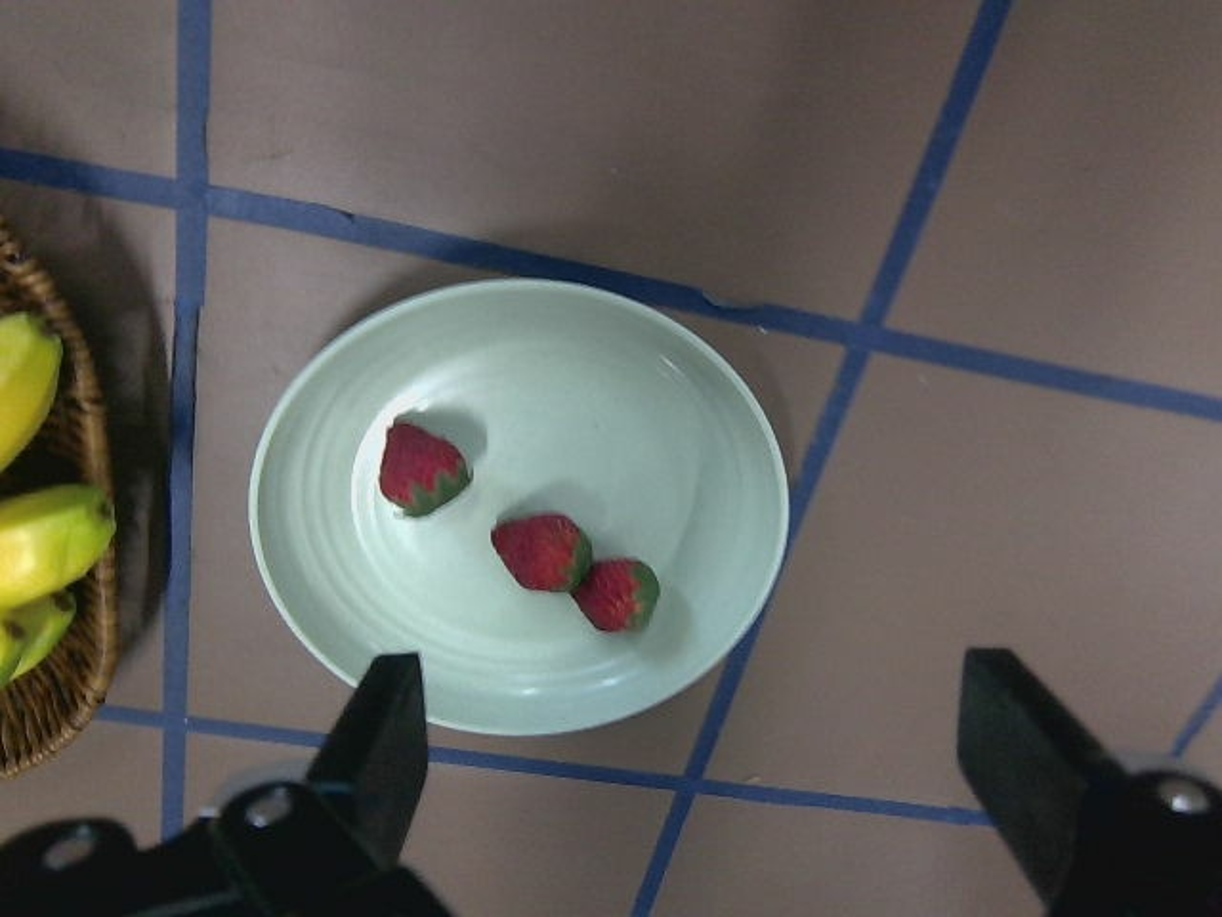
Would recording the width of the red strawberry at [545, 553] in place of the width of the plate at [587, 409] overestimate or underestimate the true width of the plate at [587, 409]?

underestimate

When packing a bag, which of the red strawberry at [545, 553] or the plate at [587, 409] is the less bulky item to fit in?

the red strawberry

